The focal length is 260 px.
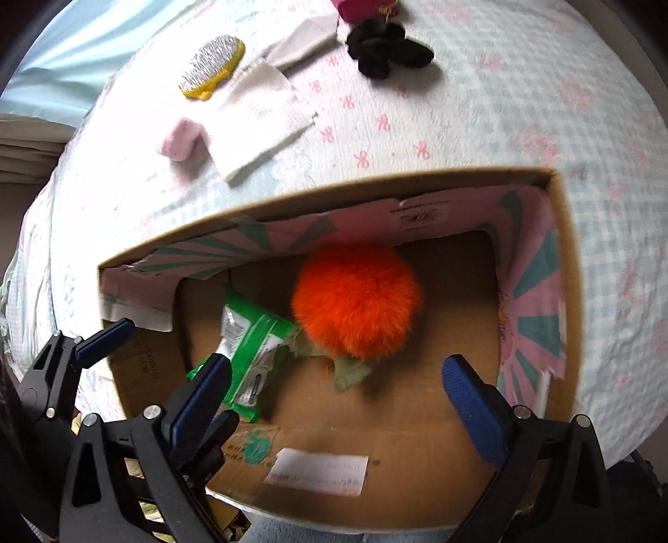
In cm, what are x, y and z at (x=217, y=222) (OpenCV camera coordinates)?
(-5.4, -2.8, 10.8)

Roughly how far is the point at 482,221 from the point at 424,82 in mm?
138

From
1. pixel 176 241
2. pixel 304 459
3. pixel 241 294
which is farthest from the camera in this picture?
pixel 241 294

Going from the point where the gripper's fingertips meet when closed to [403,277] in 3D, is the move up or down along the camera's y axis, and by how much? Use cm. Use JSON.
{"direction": "up", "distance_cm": 4.0}

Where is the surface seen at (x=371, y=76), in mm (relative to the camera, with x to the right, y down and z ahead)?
(31, -175, 163)

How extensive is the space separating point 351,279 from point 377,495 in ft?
0.405

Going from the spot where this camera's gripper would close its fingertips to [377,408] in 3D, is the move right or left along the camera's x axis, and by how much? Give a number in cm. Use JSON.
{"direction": "right", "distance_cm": 3.1}

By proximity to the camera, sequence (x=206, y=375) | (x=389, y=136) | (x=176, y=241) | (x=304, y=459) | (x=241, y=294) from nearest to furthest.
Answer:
(x=206, y=375) → (x=176, y=241) → (x=304, y=459) → (x=389, y=136) → (x=241, y=294)

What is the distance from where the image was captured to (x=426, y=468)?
11.7cm

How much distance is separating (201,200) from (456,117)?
0.806 ft

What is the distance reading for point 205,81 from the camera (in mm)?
203

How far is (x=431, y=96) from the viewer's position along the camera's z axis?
6.12 inches

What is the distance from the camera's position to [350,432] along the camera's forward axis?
0.556 ft

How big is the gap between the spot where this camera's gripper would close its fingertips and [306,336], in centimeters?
4.6

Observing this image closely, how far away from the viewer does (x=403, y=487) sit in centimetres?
10.8

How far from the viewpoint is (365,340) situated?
12.8 centimetres

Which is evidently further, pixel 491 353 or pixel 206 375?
pixel 491 353

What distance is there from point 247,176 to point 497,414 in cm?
24.2

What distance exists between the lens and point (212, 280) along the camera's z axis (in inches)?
8.43

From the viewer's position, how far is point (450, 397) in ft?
0.320

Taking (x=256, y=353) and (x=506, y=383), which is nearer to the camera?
(x=506, y=383)

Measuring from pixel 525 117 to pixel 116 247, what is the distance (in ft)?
1.685

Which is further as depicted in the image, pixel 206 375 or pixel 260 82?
pixel 260 82

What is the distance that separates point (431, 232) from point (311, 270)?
0.071 metres

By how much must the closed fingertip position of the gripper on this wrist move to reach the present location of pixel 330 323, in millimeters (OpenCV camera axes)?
(-3, -17, 1)

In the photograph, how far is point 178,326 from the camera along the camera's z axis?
8.95 inches

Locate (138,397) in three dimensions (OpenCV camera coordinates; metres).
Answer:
(-0.182, 0.105, 0.170)
